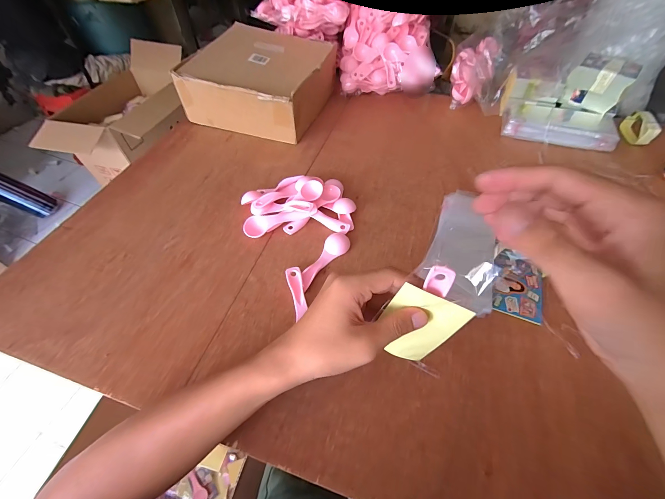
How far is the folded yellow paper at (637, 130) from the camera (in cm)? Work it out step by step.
Opposite edges: (623, 139), (655, 117)
Physical size ≈ 7.9 cm
Size in the image = √((655 - 623)² + (139 - 117)²) = 39 px
Focal length ≈ 280 px
Distance from the camera = focal length × physical size / size in the image = 280 × 7.9 / 39 = 56.7 cm
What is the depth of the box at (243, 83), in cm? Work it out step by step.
Opposite edges: (174, 69), (327, 101)
Physical size ≈ 35.1 cm
Size in the image = √((327 - 174)² + (101 - 69)²) = 156 px
Distance from the camera = focal length × physical size / size in the image = 280 × 35.1 / 156 = 63.0 cm
